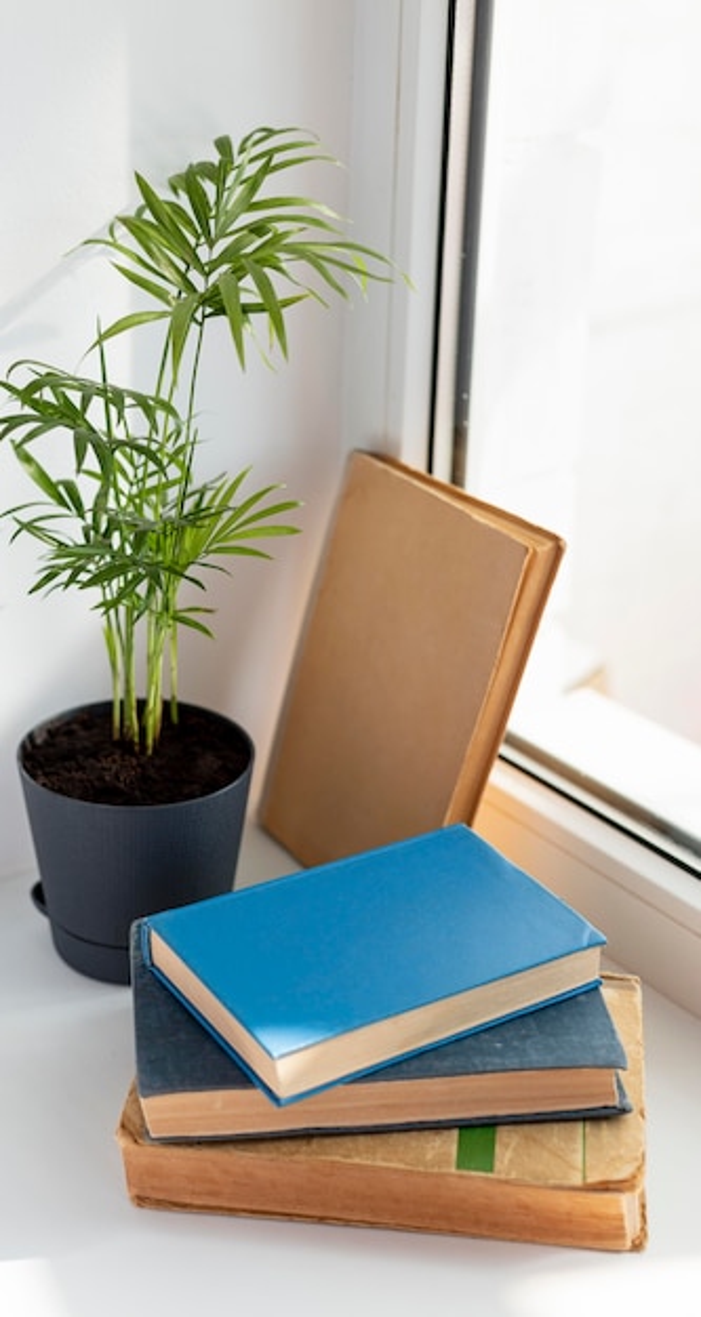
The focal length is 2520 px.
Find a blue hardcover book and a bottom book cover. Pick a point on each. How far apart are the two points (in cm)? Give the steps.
Blue hardcover book: at (388, 1095), depth: about 105.5 cm
Bottom book cover: at (426, 1172), depth: about 104.5 cm
Offset in the image plane: about 3.4 cm
Depth offset = 105.5 - 104.5 = 1.0 cm
Total distance = sqrt(offset in the image plane^2 + depth offset^2) = sqrt(3.4^2 + 1.0^2) = 3.5 cm
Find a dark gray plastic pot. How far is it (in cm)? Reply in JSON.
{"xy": [127, 861], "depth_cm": 118.5}
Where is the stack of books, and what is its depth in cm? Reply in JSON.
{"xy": [388, 1052], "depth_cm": 105.8}
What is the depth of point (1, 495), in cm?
123.6
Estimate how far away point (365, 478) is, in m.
1.32
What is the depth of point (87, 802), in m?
1.17
